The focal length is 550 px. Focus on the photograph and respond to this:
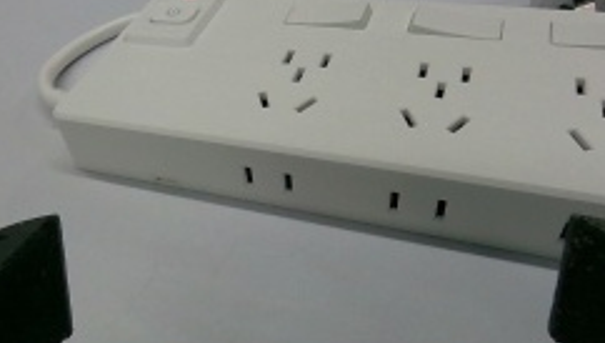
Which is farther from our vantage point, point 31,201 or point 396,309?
point 31,201

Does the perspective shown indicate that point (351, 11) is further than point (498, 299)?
Yes

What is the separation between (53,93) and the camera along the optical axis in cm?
21.0

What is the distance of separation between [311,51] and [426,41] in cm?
3.8

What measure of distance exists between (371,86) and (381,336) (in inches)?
2.96

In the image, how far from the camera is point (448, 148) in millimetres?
150

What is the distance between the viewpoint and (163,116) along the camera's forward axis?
168mm

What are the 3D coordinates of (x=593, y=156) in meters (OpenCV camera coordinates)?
(0.074, -0.004, 0.145)

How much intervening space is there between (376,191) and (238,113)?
4.8 cm

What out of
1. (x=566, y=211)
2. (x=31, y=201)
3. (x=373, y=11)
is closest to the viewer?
(x=566, y=211)

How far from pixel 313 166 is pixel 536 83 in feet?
0.231

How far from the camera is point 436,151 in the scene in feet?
0.491

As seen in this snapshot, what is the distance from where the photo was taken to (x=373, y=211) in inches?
6.28

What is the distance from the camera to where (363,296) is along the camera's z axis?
14.7 centimetres

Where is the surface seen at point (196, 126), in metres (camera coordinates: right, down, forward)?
(-0.032, -0.014, 0.164)

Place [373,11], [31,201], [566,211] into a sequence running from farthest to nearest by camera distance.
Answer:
[373,11] → [31,201] → [566,211]

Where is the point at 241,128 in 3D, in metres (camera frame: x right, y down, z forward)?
(-0.018, -0.013, 0.162)

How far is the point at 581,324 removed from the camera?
9.2 cm

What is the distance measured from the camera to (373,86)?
6.71 inches

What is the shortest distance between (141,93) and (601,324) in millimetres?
143

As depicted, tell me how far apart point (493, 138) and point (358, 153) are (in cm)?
3.6

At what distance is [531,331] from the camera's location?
13.8 cm
